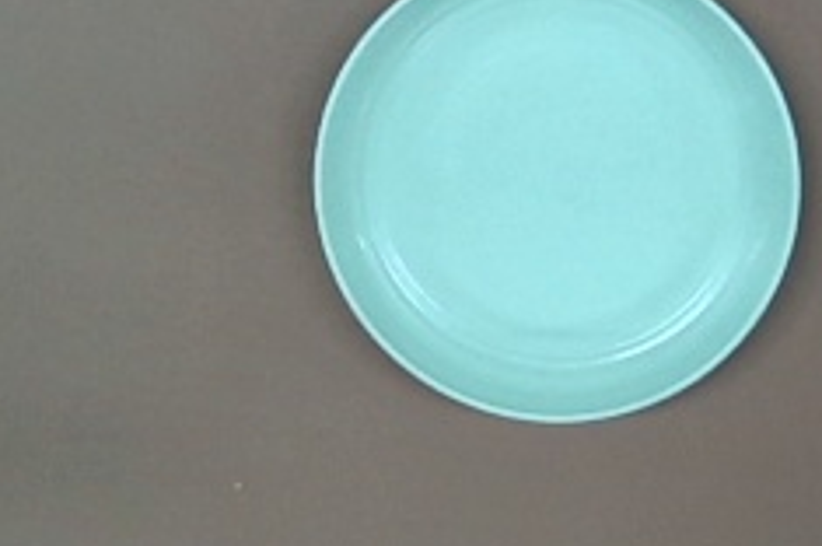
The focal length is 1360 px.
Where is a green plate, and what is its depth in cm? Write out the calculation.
Pixel: (557, 183)
Edges: (316, 183), (799, 183)
Size in the image = 799 - 316 = 483 px
Actual size ≈ 19.8 cm
Distance from the camera = focal length · actual size / size in the image = 1360 · 19.8 / 483 = 55.8 cm
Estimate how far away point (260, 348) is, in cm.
59.7
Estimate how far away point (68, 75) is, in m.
0.577
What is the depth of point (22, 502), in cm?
61.5
